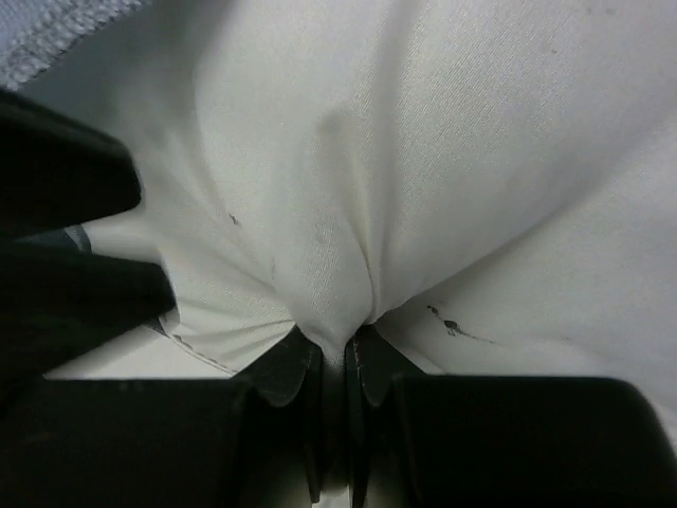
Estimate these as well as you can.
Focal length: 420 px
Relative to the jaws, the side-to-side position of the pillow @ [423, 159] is 2.5 centimeters to the right.
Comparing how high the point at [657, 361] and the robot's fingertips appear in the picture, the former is lower.
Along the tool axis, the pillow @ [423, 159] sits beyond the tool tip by 1.4 centimeters.
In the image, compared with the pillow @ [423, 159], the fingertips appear lower.
